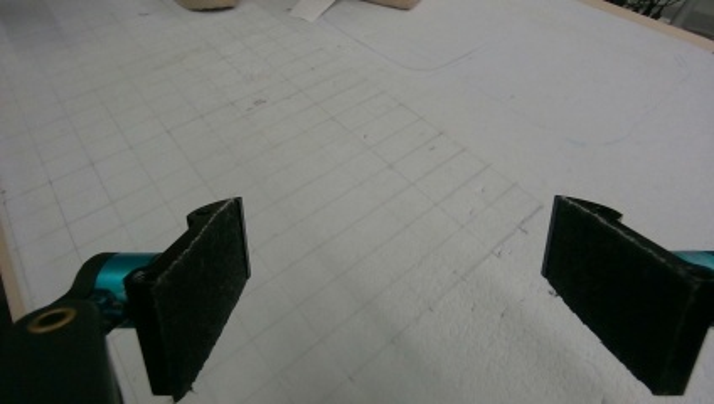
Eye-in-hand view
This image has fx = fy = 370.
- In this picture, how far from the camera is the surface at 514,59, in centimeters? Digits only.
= 30.3
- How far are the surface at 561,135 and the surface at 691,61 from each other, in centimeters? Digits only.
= 17.1
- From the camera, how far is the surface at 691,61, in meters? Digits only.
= 0.305
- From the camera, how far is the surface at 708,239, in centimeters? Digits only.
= 19.4
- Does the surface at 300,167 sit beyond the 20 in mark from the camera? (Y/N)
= N
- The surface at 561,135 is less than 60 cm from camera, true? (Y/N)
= Y
